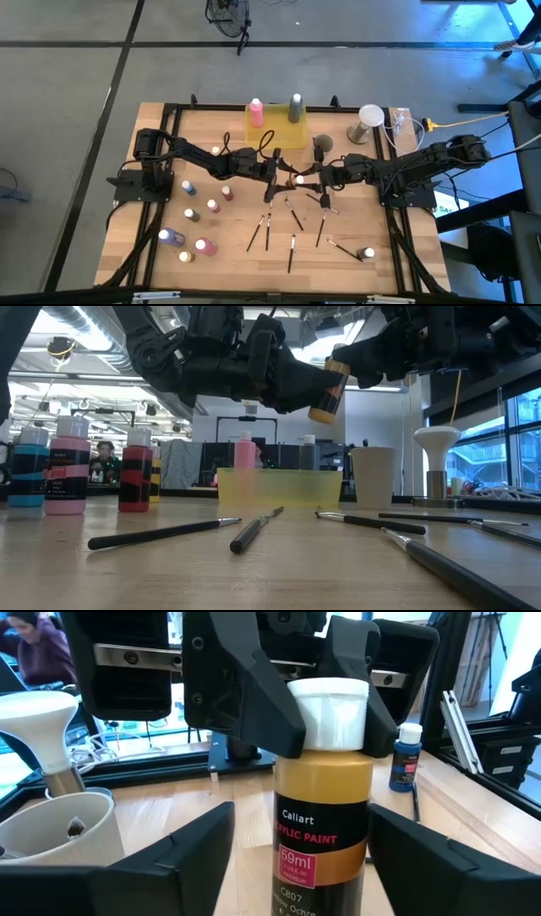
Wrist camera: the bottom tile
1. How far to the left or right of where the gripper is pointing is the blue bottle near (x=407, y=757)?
178 millimeters to the right.
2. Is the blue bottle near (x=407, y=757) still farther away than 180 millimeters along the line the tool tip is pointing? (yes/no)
Yes.
